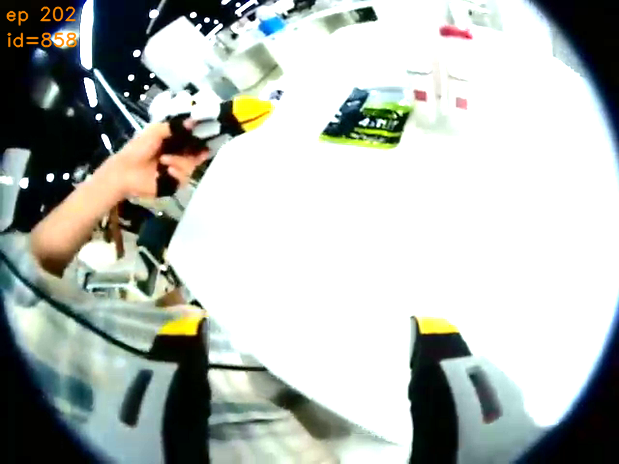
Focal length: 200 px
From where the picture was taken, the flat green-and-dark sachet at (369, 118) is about 0.238 meters away.
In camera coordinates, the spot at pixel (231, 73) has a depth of 2.473 meters.
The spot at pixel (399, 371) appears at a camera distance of 0.120 meters.
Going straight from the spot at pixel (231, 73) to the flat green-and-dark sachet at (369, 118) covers 3.604 meters.
